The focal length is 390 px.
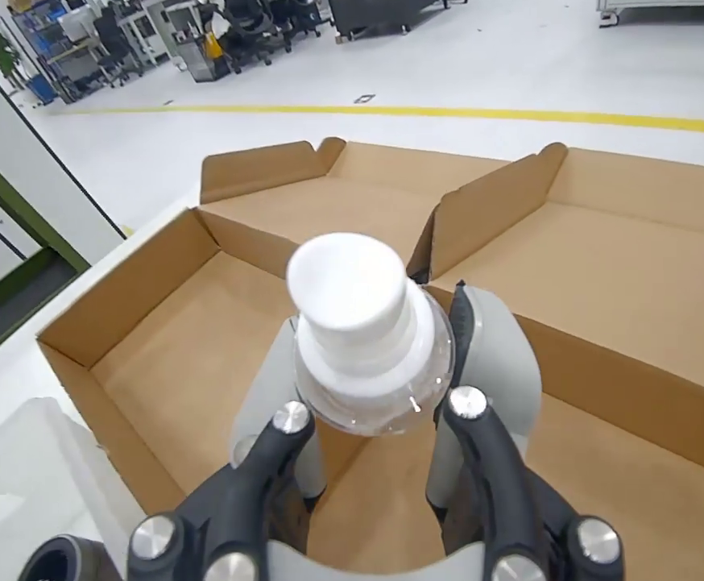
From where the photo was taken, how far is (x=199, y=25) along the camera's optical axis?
384.9cm

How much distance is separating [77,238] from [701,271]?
7.239ft

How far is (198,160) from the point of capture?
2662 millimetres

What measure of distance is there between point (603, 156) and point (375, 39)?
372.9 cm

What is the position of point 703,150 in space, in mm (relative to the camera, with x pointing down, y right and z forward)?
(-516, 1255, 1234)

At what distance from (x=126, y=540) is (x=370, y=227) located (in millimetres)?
287

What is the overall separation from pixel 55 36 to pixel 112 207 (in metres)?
4.225

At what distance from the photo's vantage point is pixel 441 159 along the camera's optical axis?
48.6 centimetres

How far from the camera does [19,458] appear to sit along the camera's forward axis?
280 mm

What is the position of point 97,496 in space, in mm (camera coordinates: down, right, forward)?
(110, -137, 206)

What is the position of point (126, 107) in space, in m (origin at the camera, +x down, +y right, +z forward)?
(-2.003, -2.480, 4.488)

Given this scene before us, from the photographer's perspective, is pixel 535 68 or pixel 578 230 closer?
pixel 578 230

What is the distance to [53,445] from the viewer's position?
29.5cm

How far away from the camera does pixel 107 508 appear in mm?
198

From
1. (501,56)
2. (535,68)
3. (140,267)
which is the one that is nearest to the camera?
(140,267)

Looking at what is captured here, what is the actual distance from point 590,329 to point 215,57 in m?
4.621

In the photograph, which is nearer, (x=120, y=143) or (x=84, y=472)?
(x=84, y=472)

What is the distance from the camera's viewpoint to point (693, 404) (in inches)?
6.58

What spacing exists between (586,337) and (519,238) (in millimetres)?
128

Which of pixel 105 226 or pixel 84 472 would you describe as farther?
pixel 105 226

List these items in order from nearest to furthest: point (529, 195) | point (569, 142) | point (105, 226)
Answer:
point (529, 195) < point (569, 142) < point (105, 226)

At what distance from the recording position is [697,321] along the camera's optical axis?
193 millimetres

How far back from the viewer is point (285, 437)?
0.084 meters
